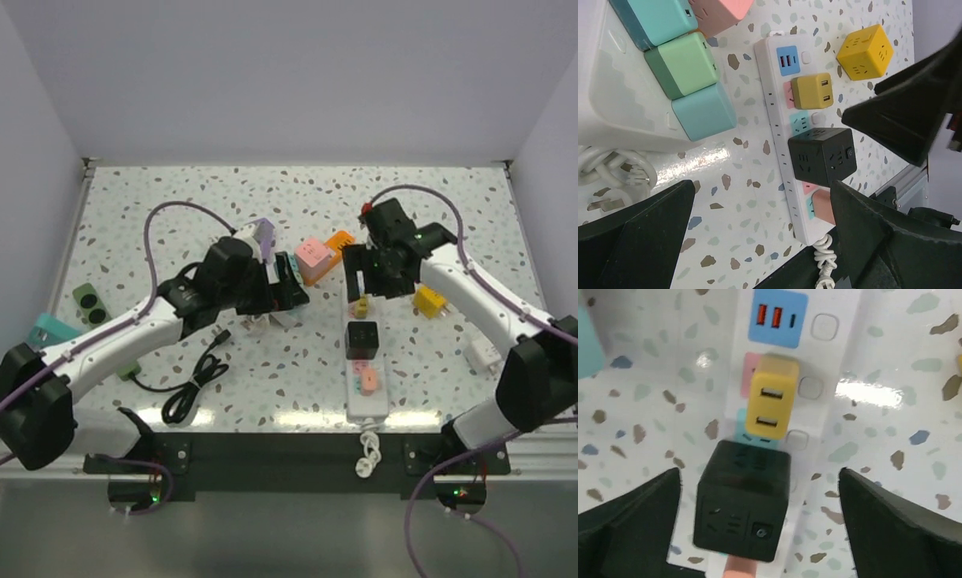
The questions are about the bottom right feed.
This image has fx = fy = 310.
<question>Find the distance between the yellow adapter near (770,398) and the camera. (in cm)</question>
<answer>17.7 cm</answer>
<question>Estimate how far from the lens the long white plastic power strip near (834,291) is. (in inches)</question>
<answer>7.6 in</answer>
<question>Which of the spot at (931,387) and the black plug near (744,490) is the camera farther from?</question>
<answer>The spot at (931,387)</answer>
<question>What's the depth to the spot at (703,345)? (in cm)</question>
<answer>24.4 cm</answer>
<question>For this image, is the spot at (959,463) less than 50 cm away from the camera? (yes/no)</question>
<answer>Yes</answer>
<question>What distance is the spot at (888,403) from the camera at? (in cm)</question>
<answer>24.9 cm</answer>
